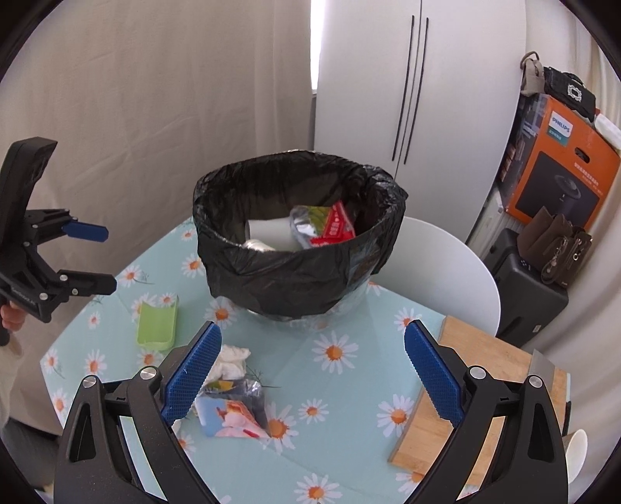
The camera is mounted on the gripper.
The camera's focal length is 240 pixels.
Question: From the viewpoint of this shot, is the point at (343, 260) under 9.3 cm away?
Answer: no

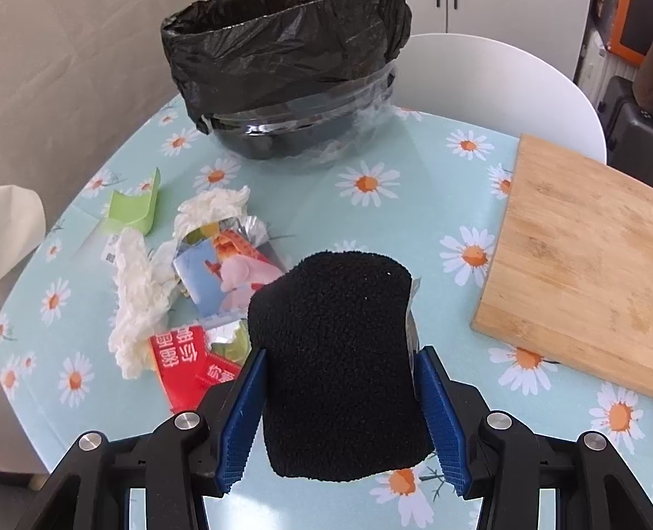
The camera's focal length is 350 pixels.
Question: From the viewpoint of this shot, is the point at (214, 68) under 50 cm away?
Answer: yes

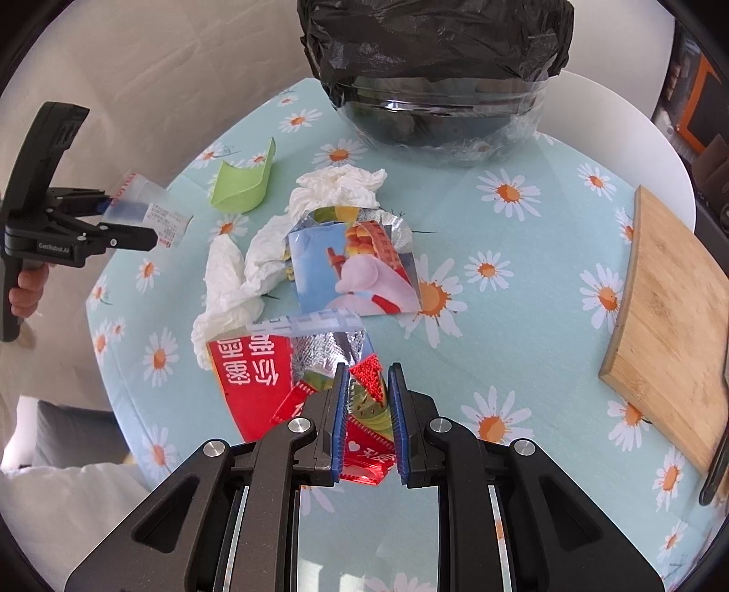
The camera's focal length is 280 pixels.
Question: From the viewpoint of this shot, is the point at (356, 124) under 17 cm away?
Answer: no

